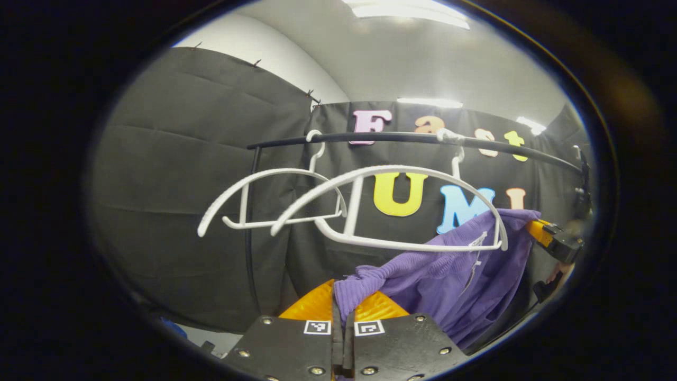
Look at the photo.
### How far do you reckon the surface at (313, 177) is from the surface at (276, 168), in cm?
25.4

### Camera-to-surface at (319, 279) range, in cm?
99.6

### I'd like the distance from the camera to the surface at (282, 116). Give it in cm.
104.3

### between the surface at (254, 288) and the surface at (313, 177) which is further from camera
surface at (313, 177)

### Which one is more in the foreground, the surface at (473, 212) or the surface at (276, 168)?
surface at (473, 212)

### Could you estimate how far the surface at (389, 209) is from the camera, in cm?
94.0

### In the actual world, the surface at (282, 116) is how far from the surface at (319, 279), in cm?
130.2

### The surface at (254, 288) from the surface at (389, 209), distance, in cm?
81.5

